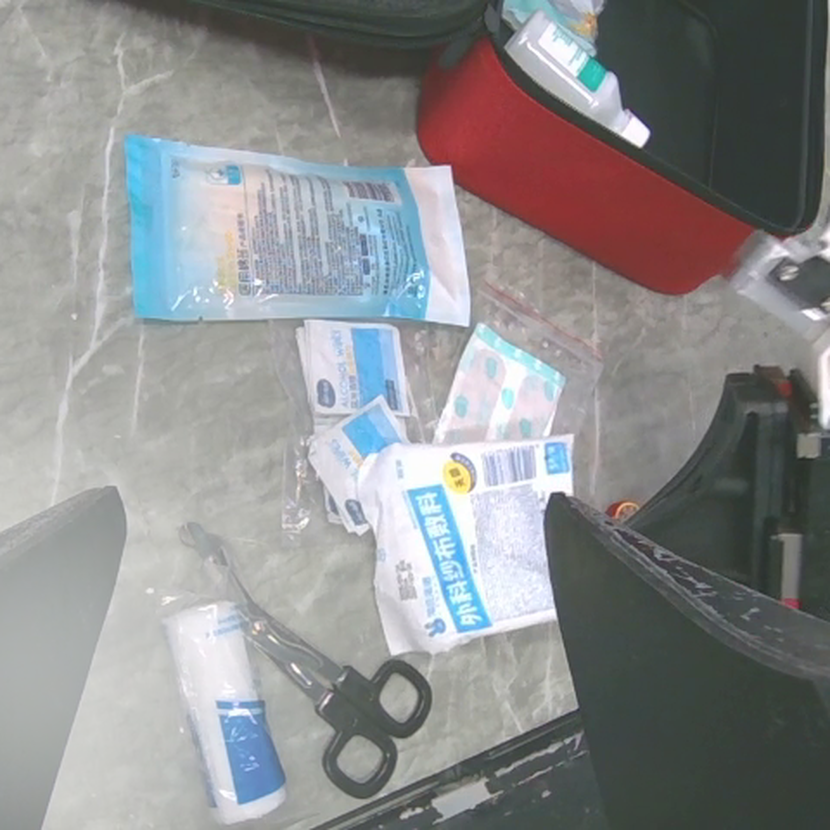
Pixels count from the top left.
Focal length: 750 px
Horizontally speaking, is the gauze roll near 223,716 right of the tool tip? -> no
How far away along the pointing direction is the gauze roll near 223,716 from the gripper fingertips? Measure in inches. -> 0.5 in
